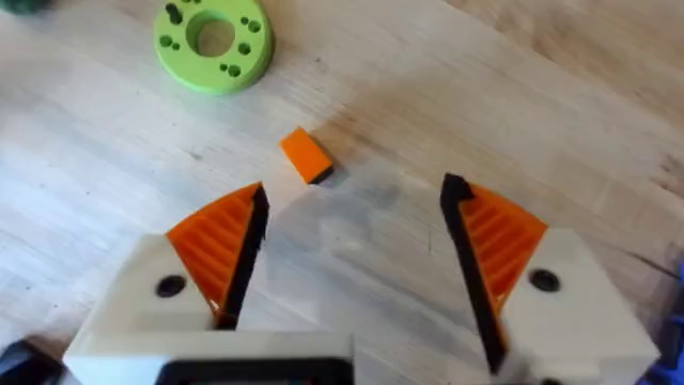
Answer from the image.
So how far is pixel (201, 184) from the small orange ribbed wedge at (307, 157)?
Approx. 0.102 m
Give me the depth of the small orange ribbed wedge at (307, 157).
Approx. 0.293 m
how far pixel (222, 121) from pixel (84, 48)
Approx. 0.133 m
